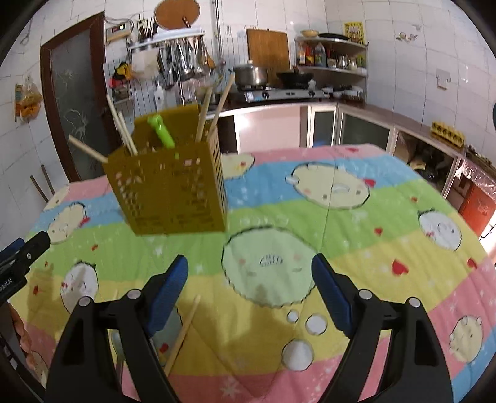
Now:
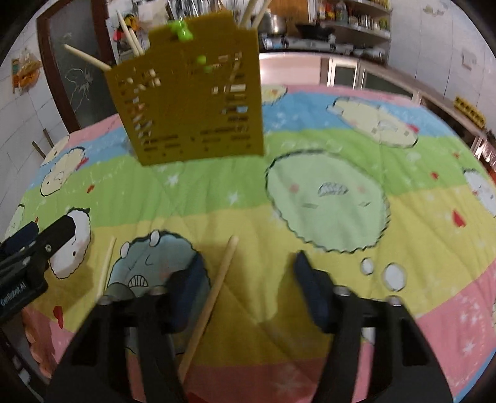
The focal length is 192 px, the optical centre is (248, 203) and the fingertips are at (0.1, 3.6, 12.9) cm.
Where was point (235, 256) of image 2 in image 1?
[198, 308]
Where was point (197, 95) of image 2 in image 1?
[172, 190]
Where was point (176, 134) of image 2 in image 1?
[159, 215]
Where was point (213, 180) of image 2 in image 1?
[187, 253]
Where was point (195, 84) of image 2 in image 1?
[170, 181]
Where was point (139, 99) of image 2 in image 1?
[130, 188]
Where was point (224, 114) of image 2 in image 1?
[191, 204]
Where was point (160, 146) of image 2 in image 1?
[148, 222]
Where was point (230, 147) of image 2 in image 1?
[199, 226]
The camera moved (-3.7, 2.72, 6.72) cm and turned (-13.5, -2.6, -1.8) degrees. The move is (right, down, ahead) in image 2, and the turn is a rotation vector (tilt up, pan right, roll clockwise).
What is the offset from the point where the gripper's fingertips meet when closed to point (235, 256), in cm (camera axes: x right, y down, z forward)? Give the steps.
In image 1: (198, 308)
Lens distortion: too large to triangulate
Estimated depth ≈ 12.7 cm
Right of the camera = (x - centre x) · depth / focal length = (235 - 248) · 12.7 / 192 = -0.9 cm
Down from the camera = (y - centre y) · depth / focal length = (256 - 203) · 12.7 / 192 = 3.5 cm
From the fingertips = (right, down, depth) - fingertips = (-0.9, 3.5, 12.7) - (0.1, 3.6, 12.9) = (-1.0, -0.1, -0.2) cm
Between the fingers? yes
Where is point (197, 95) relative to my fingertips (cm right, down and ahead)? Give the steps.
In image 1: (172, 190)
Lens distortion: too large to triangulate
Estimated depth ≈ 14.8 cm
Right of the camera ≈ -4.6 cm
Down from the camera ≈ -9.7 cm
From the fingertips = (right, down, depth) - fingertips = (-4.6, -9.7, 14.8) - (0.1, 3.6, 12.9) = (-4.7, -13.3, 1.9) cm
Between the fingers? no
